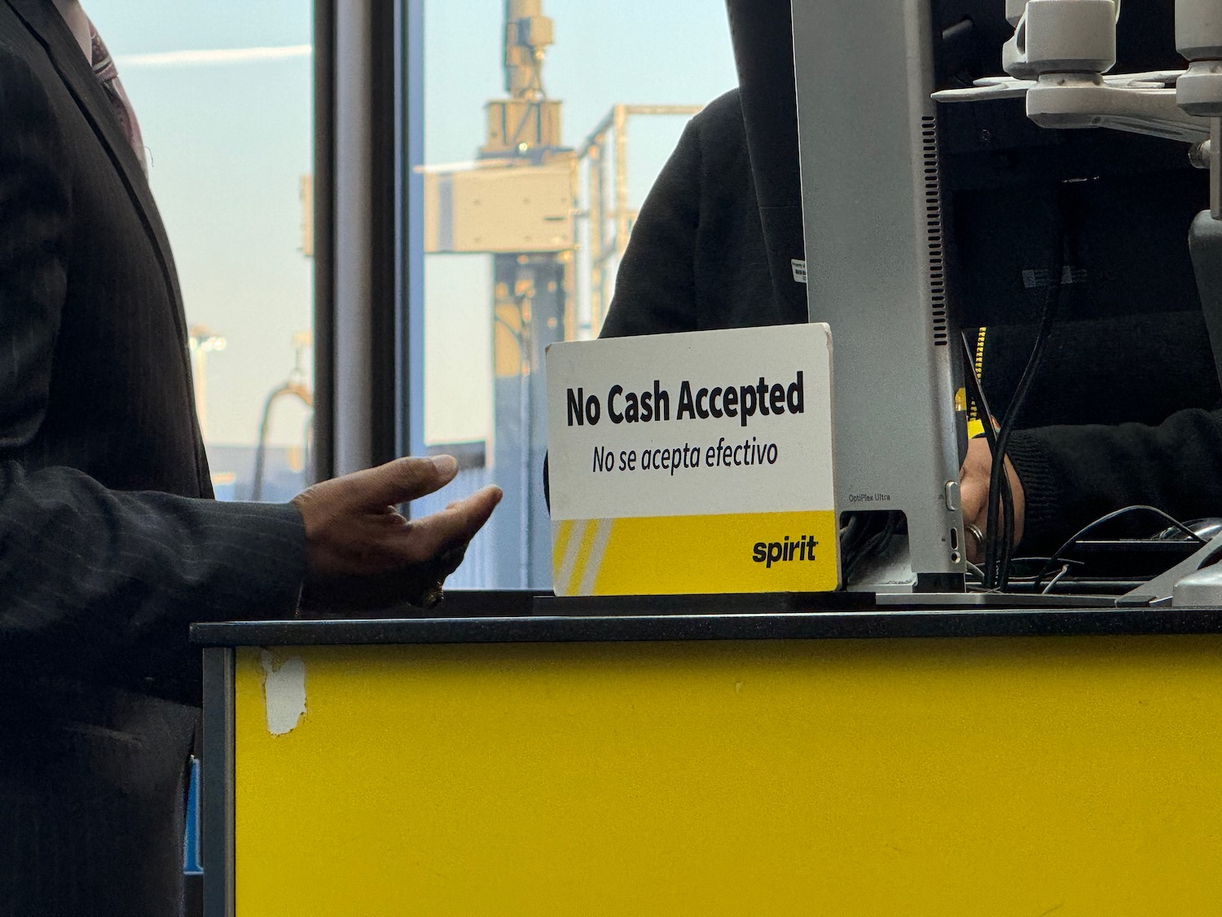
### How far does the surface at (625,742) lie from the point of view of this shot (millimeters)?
1650mm

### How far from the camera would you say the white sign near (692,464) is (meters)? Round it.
1.80m

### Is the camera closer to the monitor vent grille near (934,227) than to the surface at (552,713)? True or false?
False

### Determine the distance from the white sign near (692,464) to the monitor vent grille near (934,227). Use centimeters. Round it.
33cm

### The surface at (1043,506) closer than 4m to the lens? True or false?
True

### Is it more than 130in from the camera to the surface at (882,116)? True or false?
False

